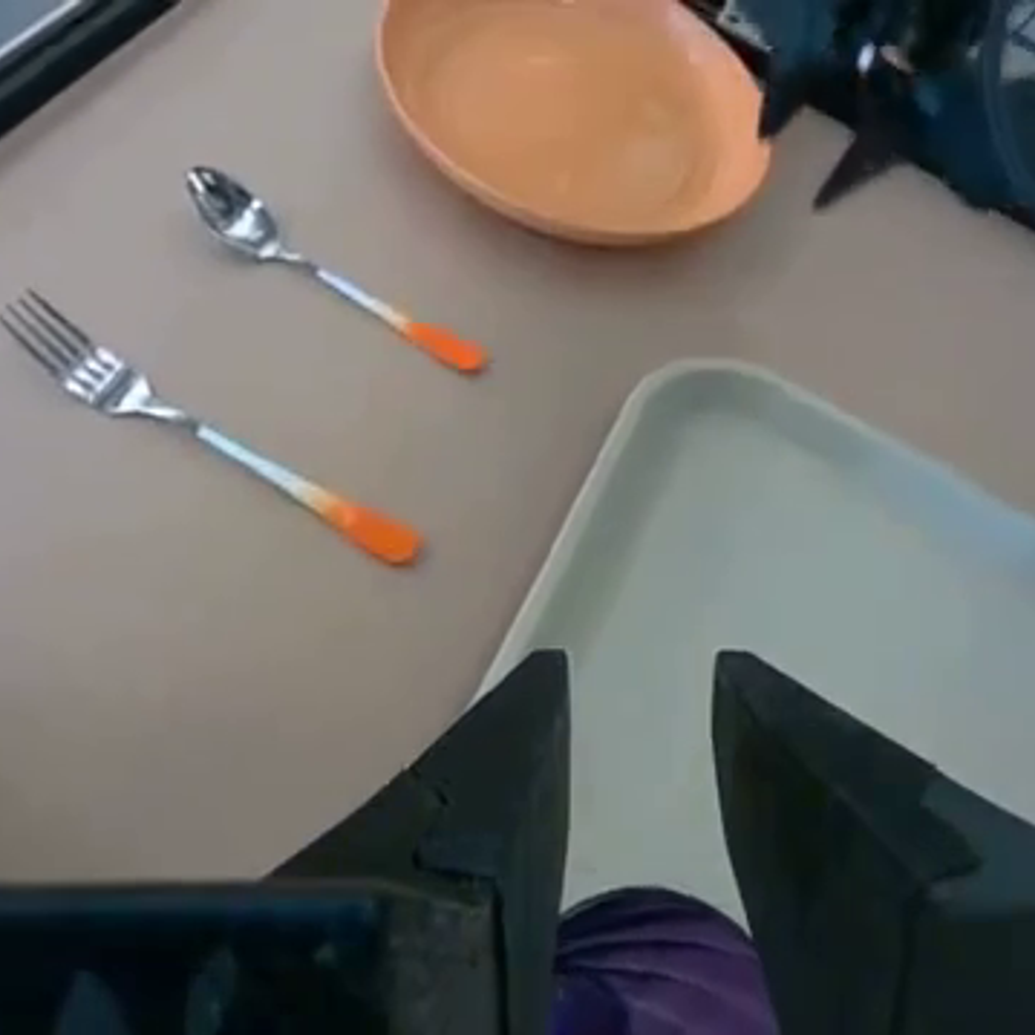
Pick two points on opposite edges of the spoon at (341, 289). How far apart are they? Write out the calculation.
True span ≈ 17.3 cm
Edge pixels: (187, 183), (460, 371)
Span in the image = sqrt((460 - 187)^2 + (371 - 183)^2) = 331 px
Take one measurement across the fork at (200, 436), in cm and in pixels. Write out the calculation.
True span ≈ 22.5 cm
Edge pixels: (4, 313), (402, 564)
Span in the image = sqrt((402 - 4)^2 + (564 - 313)^2) = 471 px
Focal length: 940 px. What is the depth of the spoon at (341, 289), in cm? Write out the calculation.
Distance from the camera = focal length * true span / span in the image = 940 * 17.3 / 331 = 49.1 cm
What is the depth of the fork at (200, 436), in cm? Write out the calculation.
Distance from the camera = focal length * true span / span in the image = 940 * 22.5 / 471 = 44.9 cm
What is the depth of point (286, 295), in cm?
49.6
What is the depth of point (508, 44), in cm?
64.3
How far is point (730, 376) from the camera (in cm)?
55.3
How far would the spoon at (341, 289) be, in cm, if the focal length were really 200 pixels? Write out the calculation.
Distance from the camera = focal length * true span / span in the image = 200 * 17.3 / 331 = 10.5 cm
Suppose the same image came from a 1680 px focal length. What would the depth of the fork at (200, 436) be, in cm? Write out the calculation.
Distance from the camera = focal length * true span / span in the image = 1680 * 22.5 / 471 = 80.3 cm
